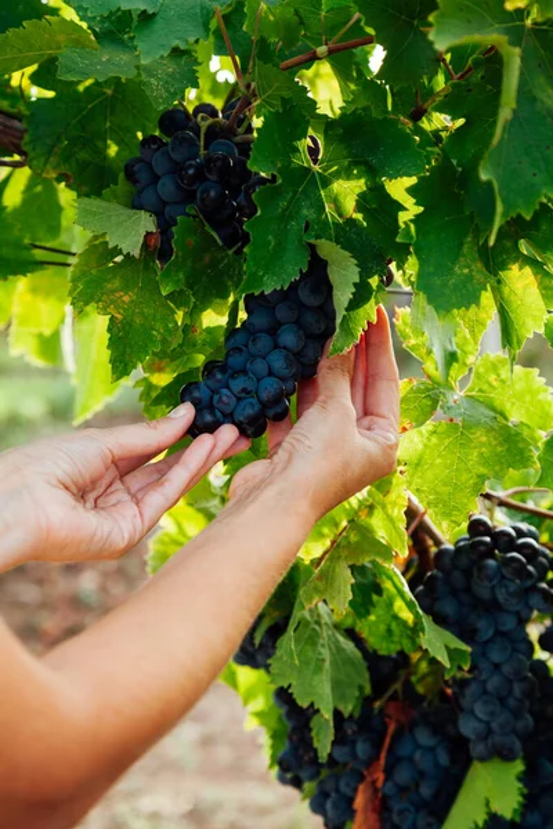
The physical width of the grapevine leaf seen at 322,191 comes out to 11.8 centimeters.
